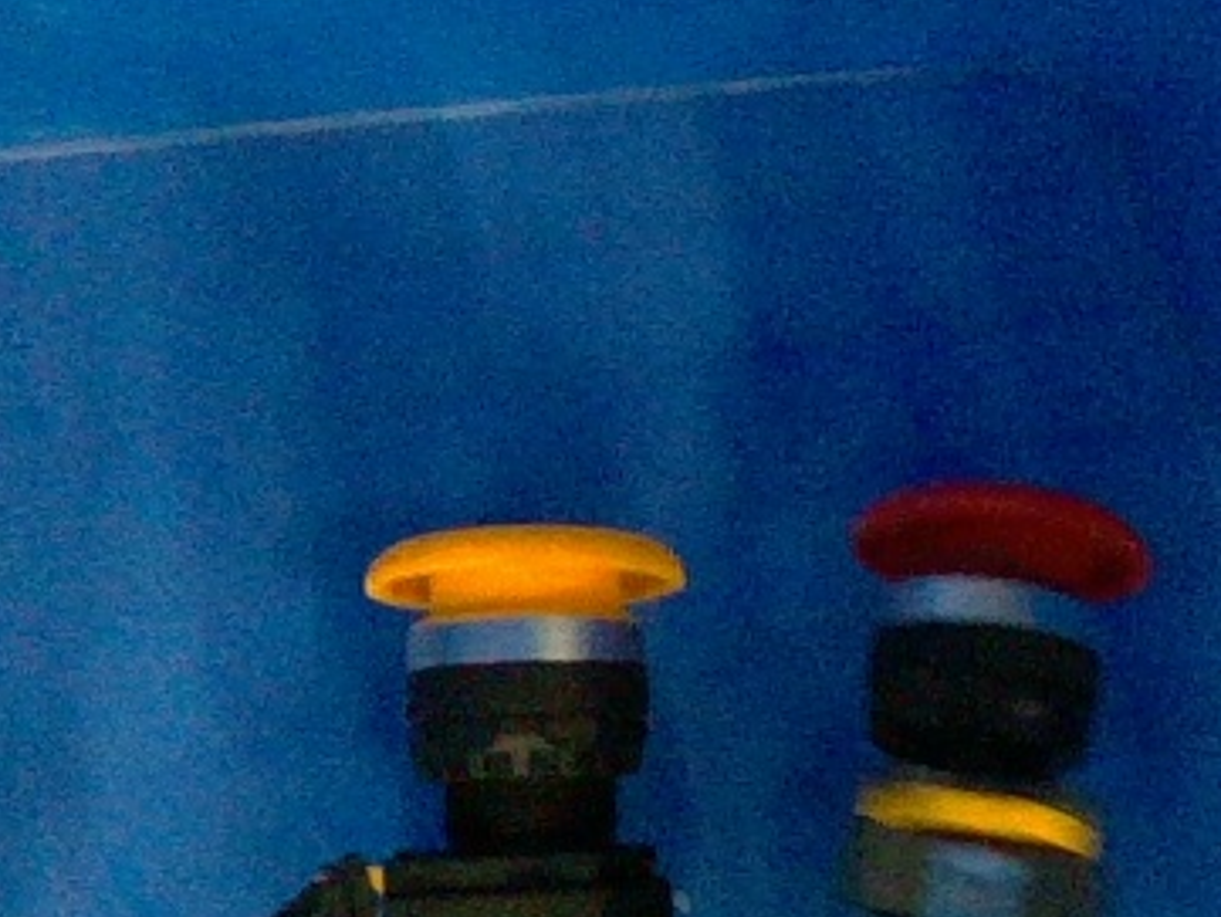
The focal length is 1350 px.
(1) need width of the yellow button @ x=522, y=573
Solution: 11 millimetres
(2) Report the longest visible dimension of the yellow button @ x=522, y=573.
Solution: I'd guess 39 millimetres.
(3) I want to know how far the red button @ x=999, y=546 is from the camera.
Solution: Around 174 millimetres.
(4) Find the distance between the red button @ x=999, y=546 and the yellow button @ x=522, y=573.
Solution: It comes to 61 millimetres.
